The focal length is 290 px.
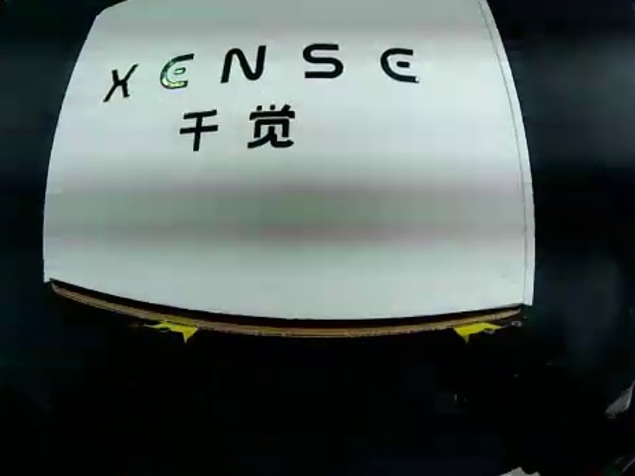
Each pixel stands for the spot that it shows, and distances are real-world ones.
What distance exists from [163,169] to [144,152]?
11mm

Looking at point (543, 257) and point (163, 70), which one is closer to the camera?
point (163, 70)

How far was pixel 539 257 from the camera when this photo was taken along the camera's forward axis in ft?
0.398

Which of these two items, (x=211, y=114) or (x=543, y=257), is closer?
(x=211, y=114)

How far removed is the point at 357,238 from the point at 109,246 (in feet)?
0.265

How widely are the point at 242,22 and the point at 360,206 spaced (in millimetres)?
79

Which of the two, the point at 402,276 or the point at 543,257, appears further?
the point at 543,257

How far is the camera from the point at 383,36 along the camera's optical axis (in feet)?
0.265

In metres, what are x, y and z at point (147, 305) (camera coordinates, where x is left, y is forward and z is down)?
(0.053, 0.078, 0.022)

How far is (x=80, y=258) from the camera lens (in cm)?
7.9

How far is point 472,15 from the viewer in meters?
0.082

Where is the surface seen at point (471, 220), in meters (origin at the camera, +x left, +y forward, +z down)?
(-0.047, 0.079, -0.005)

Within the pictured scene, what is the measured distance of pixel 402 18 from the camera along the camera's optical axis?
0.266 ft

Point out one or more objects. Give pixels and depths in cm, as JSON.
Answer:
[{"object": "white box", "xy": [285, 159], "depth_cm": 8.0}]

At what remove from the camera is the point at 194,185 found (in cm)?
7.9

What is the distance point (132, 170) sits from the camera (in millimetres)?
80

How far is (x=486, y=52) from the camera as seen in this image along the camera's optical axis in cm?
8.2

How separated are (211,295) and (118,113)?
0.074 m
